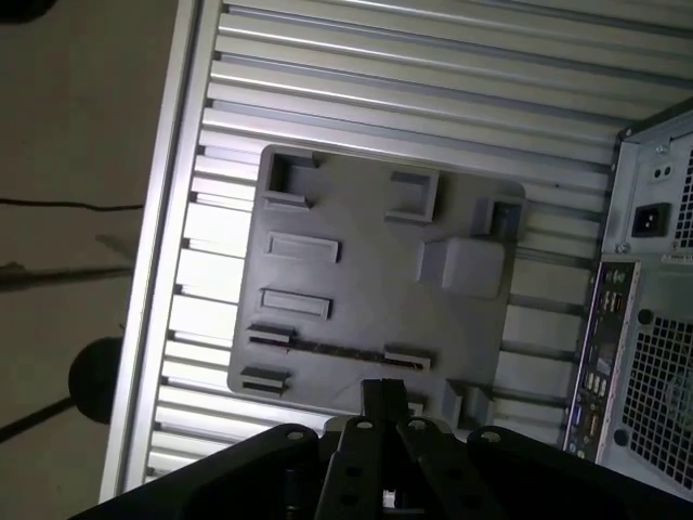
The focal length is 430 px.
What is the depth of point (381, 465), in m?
0.094
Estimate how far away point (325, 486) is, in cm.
8.4
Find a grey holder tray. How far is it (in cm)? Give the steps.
Position in the image: (379, 262)
Edges: (245, 269), (506, 309)
Size in pixels = sqrt((506 - 245)**2 + (309 - 269)**2) = 264 px
Actual size ~ 21.6 cm
Distance = focal length * actual size / size in pixels = 430 * 21.6 / 264 = 35.2 cm
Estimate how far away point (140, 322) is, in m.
0.358
